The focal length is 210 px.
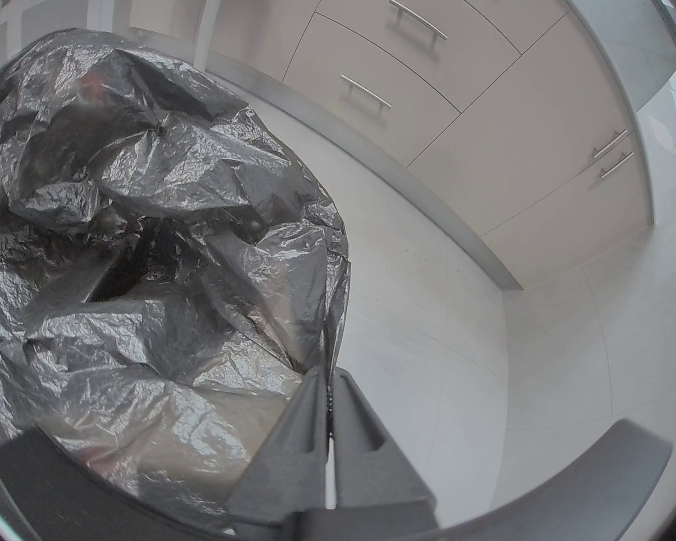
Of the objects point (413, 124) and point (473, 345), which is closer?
point (413, 124)

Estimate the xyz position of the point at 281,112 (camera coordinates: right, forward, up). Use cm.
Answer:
(-18.4, 59.2, 52.8)

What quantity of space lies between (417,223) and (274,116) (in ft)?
1.962

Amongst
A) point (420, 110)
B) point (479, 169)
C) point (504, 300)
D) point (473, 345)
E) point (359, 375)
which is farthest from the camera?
point (504, 300)

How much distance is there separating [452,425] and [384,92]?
885mm

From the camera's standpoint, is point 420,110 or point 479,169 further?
point 479,169

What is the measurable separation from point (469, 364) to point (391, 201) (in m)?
0.581

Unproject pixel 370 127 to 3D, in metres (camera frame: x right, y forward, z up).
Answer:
(0.098, 0.529, 0.403)

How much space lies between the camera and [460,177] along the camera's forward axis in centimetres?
55.8

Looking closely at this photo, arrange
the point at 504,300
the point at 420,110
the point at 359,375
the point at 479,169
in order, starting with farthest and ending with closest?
1. the point at 504,300
2. the point at 479,169
3. the point at 420,110
4. the point at 359,375

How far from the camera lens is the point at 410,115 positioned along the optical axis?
0.468m

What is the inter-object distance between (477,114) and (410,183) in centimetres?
30.4

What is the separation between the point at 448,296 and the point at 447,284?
1.63 inches

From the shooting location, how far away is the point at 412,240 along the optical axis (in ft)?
2.134

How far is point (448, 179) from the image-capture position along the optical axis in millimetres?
575

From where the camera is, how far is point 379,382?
405 mm

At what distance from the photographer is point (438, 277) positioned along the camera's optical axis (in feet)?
2.136

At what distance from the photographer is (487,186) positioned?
0.543m

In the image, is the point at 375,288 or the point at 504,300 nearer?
the point at 375,288

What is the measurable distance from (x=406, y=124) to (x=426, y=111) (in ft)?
0.208

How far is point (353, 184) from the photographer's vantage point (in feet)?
2.004

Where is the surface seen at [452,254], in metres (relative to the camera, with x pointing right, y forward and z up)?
(0.443, 0.771, 0.060)

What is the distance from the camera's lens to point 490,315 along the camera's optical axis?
77.4cm
